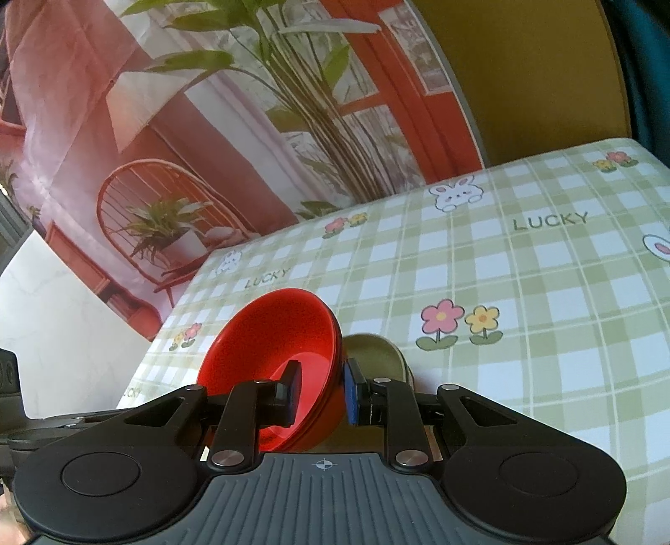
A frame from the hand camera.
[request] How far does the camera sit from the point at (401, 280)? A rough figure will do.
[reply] 13 inches
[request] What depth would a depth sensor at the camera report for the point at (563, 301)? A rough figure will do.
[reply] 8 inches
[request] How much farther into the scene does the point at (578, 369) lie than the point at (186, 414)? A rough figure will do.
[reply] 4 inches
